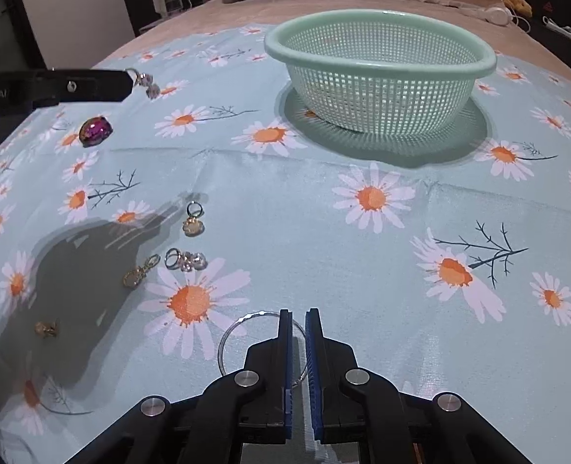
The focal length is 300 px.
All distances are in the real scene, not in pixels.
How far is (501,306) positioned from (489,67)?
16.7 centimetres

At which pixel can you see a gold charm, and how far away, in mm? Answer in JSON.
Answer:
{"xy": [193, 224], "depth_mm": 193}

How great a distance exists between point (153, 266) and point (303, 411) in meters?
0.122

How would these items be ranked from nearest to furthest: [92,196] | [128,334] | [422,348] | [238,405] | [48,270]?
[238,405], [422,348], [128,334], [48,270], [92,196]

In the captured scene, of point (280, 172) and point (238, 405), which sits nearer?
point (238, 405)

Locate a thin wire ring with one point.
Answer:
[237, 334]

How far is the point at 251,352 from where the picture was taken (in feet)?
0.304

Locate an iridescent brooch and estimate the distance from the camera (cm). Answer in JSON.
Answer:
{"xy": [95, 131], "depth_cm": 29.5}

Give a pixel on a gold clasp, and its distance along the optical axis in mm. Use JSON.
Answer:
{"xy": [137, 273], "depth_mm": 171}

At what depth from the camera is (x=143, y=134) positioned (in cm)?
28.0

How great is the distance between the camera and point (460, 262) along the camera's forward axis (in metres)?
0.153

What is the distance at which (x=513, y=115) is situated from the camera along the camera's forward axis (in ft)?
0.796

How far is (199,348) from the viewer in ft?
0.452

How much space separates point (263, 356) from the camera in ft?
0.297

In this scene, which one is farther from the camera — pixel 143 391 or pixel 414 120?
pixel 414 120

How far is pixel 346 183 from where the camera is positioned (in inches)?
7.89

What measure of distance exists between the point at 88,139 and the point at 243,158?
22.4 centimetres

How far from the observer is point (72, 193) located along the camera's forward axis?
0.239m

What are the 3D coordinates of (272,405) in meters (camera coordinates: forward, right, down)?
(0.069, -0.003, 0.045)

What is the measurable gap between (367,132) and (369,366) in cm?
17.9

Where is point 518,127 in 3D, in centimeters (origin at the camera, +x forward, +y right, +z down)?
(22.7, 23.8, -11.1)
